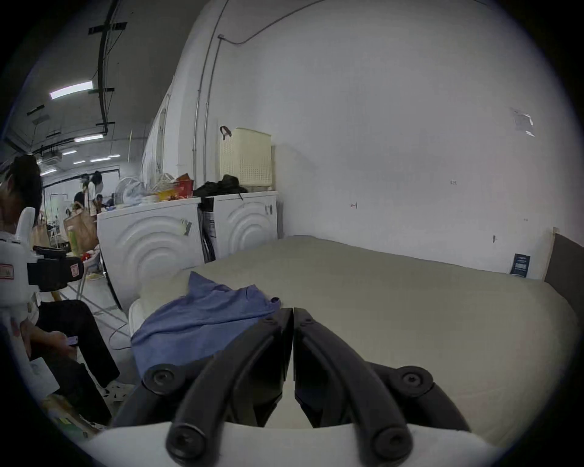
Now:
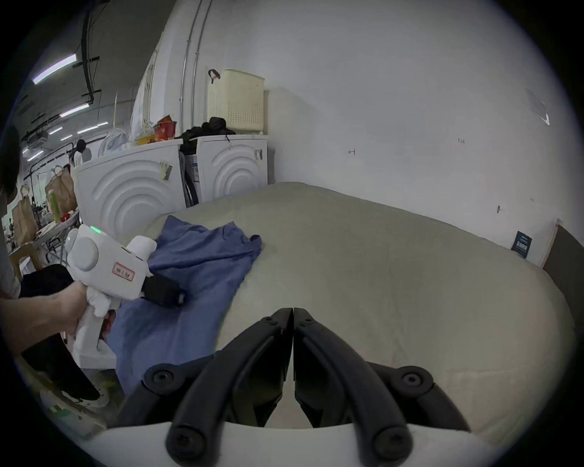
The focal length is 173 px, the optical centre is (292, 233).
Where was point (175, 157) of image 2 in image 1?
[194, 214]
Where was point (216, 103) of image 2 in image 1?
[228, 159]
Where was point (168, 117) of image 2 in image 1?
[186, 175]
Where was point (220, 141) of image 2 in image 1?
[234, 199]
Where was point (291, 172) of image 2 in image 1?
[299, 225]
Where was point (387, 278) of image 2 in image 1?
[386, 328]
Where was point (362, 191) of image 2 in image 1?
[365, 241]
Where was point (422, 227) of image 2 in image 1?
[421, 272]
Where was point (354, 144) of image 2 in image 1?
[356, 198]
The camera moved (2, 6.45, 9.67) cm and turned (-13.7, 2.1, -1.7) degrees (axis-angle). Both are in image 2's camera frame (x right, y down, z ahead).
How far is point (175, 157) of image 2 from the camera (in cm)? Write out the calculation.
Same point in image 1: (194, 214)
Lens distortion: too large to triangulate
Estimated depth ≈ 67.0 cm
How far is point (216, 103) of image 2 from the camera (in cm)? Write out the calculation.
Same point in image 1: (228, 159)
Lens distortion: too large to triangulate
Estimated depth ≈ 87.6 cm
